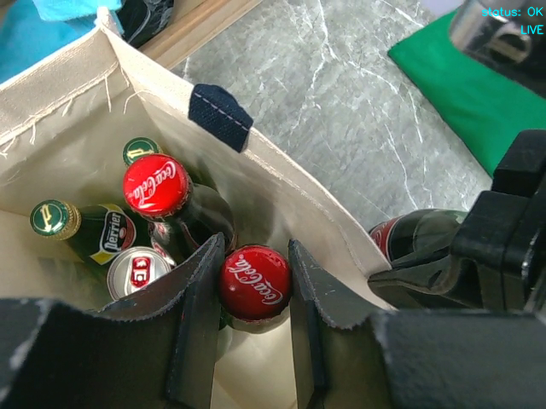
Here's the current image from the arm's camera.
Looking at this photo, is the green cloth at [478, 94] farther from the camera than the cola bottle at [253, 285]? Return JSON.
{"value": true}

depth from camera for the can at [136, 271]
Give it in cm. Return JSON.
{"value_cm": 27.2}

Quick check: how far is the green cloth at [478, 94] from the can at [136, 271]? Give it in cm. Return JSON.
{"value_cm": 49.0}

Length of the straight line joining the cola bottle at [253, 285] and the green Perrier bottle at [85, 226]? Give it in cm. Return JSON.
{"value_cm": 19.9}

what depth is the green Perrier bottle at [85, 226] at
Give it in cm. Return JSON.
{"value_cm": 25.6}

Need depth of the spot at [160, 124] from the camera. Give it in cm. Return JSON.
{"value_cm": 25.4}

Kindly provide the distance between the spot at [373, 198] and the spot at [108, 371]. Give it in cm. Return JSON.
{"value_cm": 44.2}

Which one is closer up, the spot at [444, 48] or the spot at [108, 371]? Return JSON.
{"value": "spot at [108, 371]"}

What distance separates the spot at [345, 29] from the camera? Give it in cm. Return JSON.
{"value_cm": 50.4}

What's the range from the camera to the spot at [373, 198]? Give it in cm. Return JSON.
{"value_cm": 44.7}

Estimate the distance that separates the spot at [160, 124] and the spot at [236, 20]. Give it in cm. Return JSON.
{"value_cm": 32.0}

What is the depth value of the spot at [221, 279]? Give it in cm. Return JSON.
{"value_cm": 9.5}

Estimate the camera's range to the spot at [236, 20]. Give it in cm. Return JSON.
{"value_cm": 49.0}

